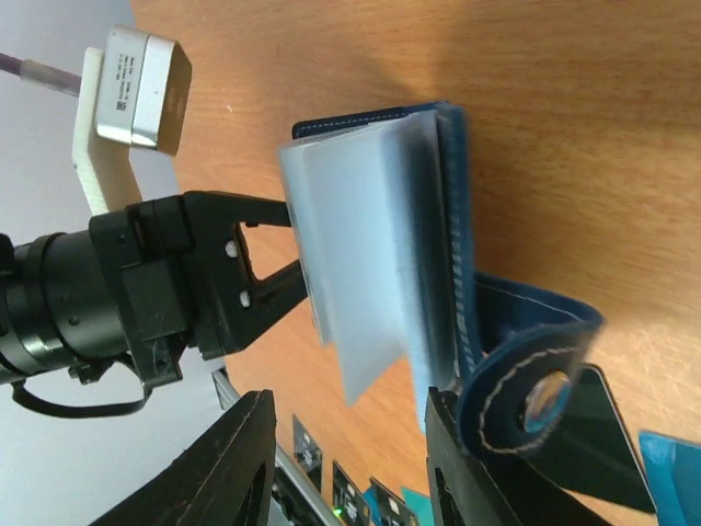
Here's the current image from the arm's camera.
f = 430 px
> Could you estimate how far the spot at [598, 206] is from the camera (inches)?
Roughly 4.9 inches
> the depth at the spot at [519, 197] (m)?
Roughly 0.145 meters
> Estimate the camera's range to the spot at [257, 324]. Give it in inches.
Roughly 6.9 inches
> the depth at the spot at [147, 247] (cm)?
Roughly 15.4 centimeters
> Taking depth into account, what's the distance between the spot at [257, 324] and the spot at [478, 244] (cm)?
Roughly 9.3 centimeters
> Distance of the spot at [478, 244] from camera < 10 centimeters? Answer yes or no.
No
